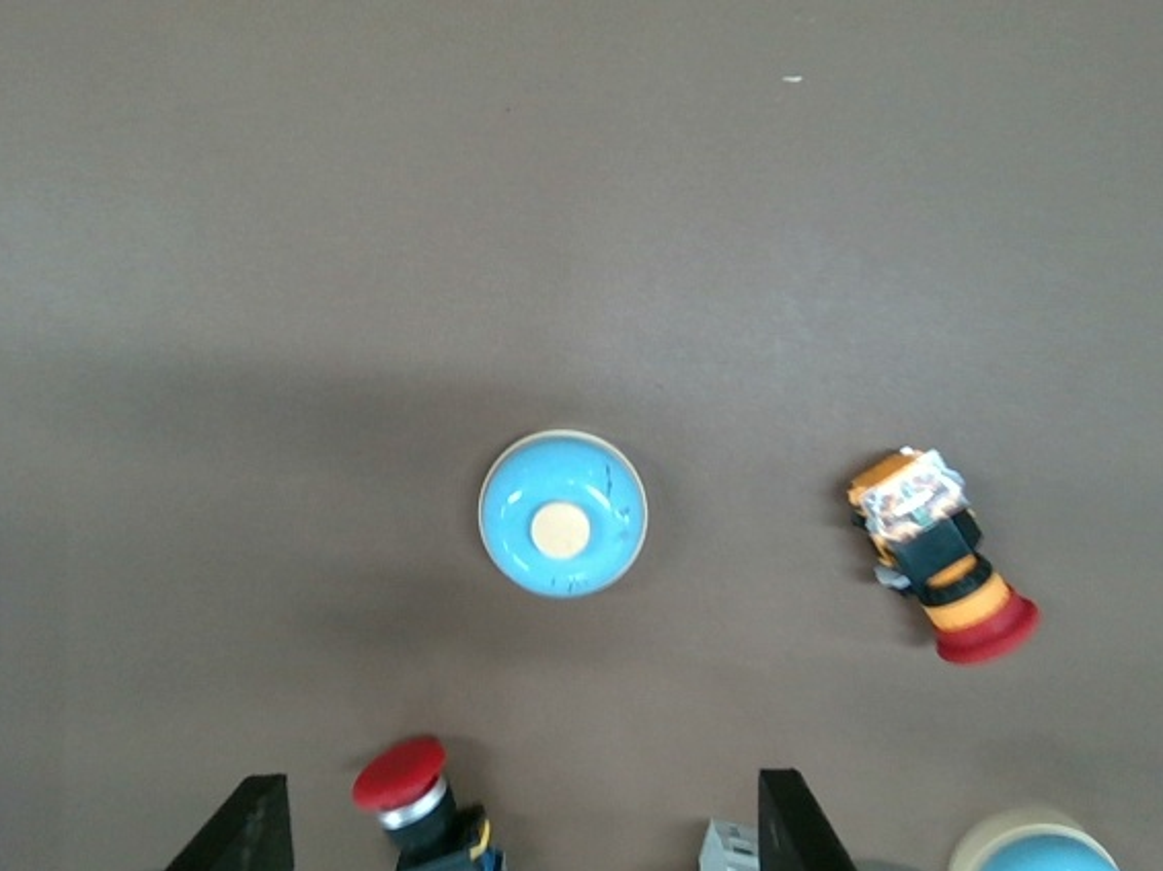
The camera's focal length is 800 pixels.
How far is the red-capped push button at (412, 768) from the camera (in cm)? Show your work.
True span ≈ 3.7 cm
Edge pixels: (359, 805), (442, 749)
Span in pixels = √((442 − 359)² + (805 − 749)²) = 100 px
Distance from the camera = focal length × true span / span in pixels = 800 × 3.7 / 100 = 29.6 cm
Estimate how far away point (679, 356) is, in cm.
30.0
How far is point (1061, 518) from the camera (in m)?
0.307
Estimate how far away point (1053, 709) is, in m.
0.319
